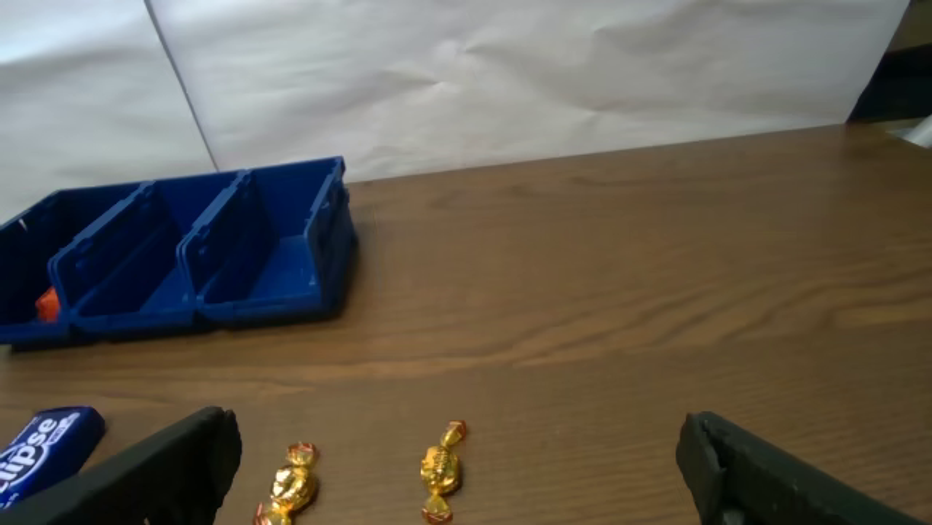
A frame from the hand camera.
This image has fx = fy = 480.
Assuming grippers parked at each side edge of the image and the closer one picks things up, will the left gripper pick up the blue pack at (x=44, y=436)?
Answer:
yes
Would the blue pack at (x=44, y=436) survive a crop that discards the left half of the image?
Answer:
no
